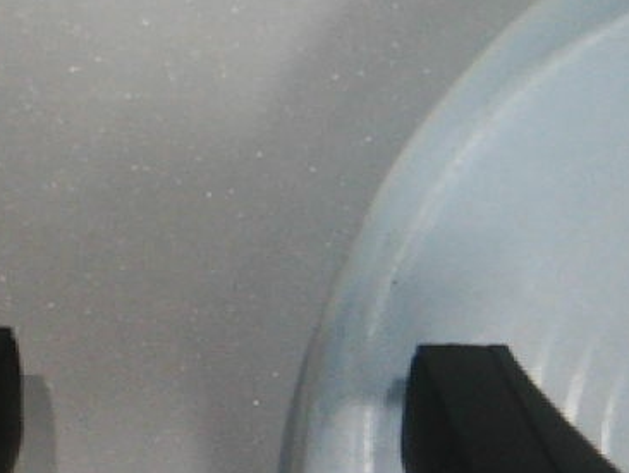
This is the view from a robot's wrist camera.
nearer the camera, pixel (296, 319) or pixel (16, 441): pixel (16, 441)
dist pixel (140, 422) to pixel (246, 100) (meters): 0.056
lens-to-pixel (246, 100) distance (meters): 0.136
sensor-to-pixel (167, 159) distance (meters): 0.135
pixel (16, 441) → pixel (464, 171) length (meters): 0.082
distance pixel (250, 133) to pixel (167, 159) (meters): 0.014
